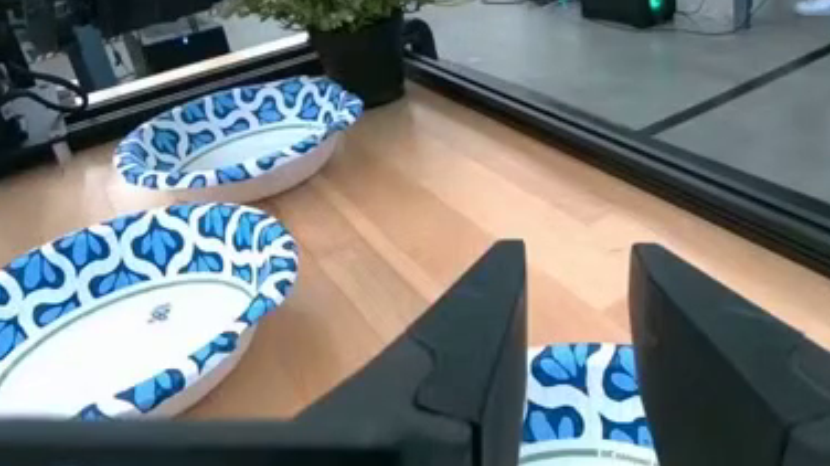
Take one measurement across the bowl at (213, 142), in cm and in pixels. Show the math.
Physical size ≈ 17.2 cm
Edge pixels: (126, 182), (361, 104)
Size in the image = √((361 − 126)² + (182 − 104)²) = 248 px
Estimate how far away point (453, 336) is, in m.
0.073
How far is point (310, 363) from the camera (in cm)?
34.9
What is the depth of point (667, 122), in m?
2.634
